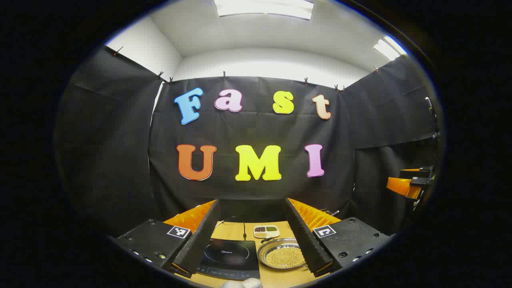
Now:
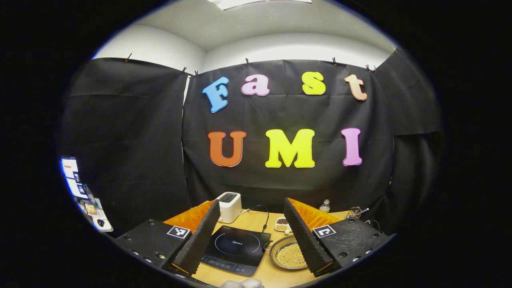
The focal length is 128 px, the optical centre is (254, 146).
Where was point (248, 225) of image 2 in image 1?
[227, 235]
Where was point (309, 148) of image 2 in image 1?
[275, 162]
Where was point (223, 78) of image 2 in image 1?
[197, 89]
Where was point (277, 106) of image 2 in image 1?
[247, 123]
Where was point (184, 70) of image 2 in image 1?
[160, 75]
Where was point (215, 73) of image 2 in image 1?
[190, 83]
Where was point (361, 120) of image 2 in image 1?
[323, 137]
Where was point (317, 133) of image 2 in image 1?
[283, 149]
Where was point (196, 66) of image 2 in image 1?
[171, 72]
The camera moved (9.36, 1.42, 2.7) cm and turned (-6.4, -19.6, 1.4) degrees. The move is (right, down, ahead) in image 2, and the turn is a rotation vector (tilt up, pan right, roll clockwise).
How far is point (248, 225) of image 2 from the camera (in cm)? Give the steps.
Match in image 1: (227, 235)
Lens distortion: too large to triangulate
Depth by eye ≈ 60.4 cm
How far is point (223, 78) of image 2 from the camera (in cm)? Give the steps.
Match in image 1: (197, 89)
Lens distortion: too large to triangulate
Depth by eye ≈ 94.8 cm
